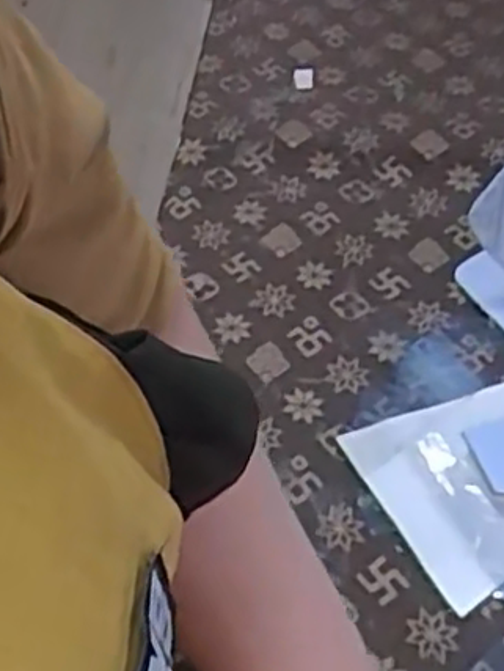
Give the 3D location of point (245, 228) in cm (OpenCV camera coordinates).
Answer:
(-0.4, -7.0, 62.4)

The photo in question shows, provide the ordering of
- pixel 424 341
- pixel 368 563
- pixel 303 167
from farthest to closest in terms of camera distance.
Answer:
pixel 303 167, pixel 424 341, pixel 368 563

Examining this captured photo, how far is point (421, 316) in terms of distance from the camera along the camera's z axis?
0.584m

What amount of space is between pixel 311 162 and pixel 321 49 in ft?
0.390

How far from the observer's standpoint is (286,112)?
0.669 meters

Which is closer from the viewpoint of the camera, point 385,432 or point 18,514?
point 18,514

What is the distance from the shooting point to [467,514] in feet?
1.676

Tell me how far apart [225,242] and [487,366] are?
0.181 m

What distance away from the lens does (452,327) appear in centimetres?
58.0

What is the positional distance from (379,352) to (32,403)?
0.392m

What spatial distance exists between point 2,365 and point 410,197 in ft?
1.588

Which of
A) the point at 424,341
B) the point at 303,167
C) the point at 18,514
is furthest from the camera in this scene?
the point at 303,167

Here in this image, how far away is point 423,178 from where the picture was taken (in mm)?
644

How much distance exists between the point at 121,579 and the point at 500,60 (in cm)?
59.8

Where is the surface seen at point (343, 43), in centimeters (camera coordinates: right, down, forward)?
(7.0, -22.4, 71.7)

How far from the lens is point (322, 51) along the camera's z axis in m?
0.714

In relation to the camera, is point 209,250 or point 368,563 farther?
point 209,250

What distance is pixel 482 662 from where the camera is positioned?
477mm

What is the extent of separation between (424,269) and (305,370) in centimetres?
10.7

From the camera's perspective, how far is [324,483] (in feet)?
1.718

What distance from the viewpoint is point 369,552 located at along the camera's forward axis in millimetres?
506

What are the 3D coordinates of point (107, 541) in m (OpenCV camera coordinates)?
(-0.031, 0.043, 0.206)

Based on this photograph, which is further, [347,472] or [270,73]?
[270,73]
